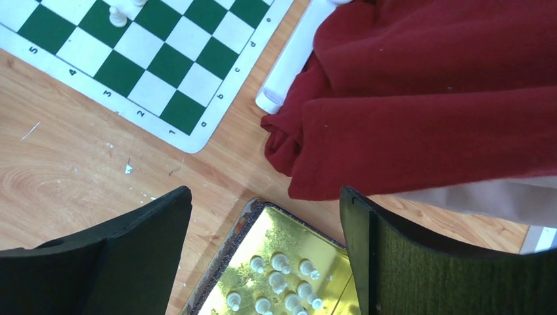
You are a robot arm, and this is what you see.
Input: From the camera, how far is the board located at (161, 68) (cm)?
Output: 30.5 cm, roughly.
Input: How much do the fingers need to go left or right to get in line with the small white pawn located at (279, 259) (cm)?
Output: Estimate: 1.0 cm right.
Input: Should you shift left or right to be lined up with the board located at (161, 68)?
Output: Confirmed: left.
Input: Along the gripper's pointing direction, would the small white pawn located at (279, 259) lie beyond a 9 cm advance? Reply YES or NO.
Output: NO
